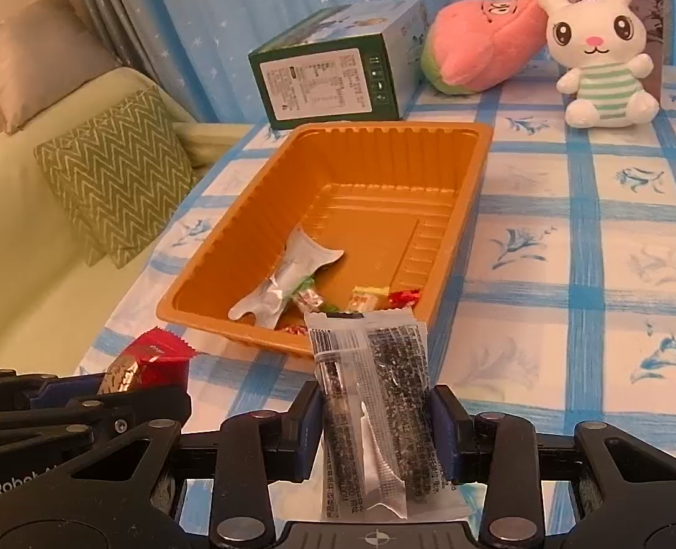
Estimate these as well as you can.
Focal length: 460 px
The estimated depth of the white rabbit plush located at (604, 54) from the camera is 0.416 meters.
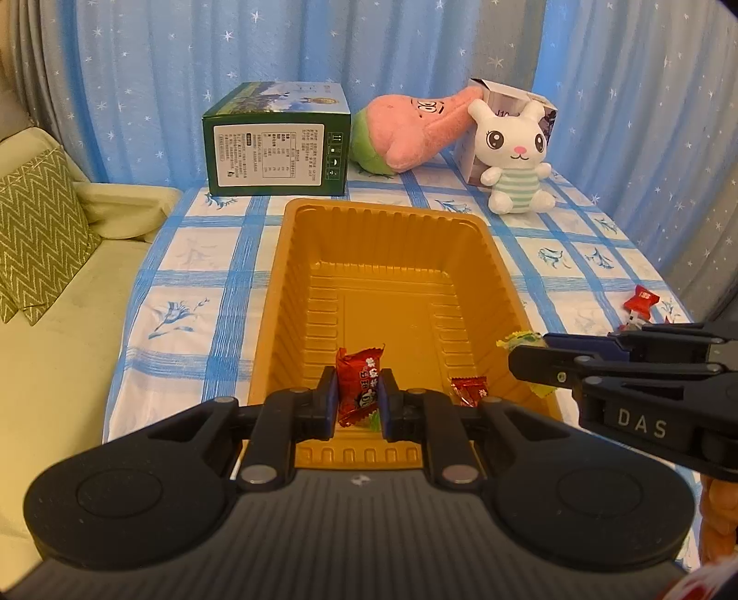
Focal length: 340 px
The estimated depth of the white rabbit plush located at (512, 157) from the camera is 0.456 meters.
